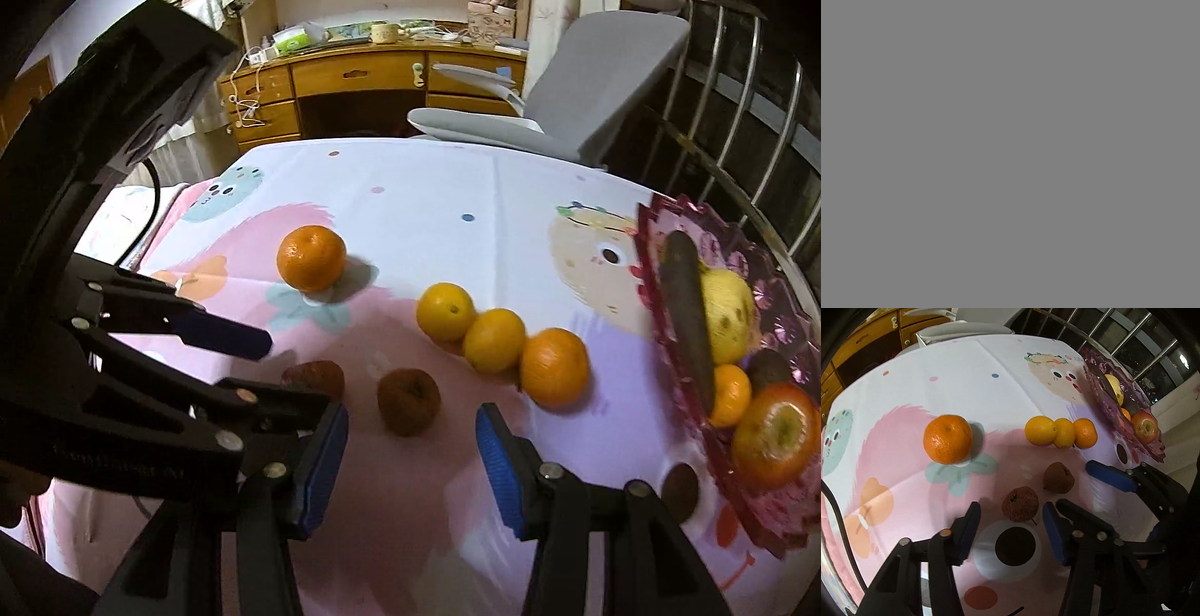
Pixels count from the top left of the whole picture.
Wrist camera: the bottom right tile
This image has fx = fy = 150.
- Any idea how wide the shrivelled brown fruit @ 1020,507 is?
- I'd say 3.1 centimeters.
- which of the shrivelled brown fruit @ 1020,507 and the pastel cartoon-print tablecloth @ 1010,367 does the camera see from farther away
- The pastel cartoon-print tablecloth, by depth.
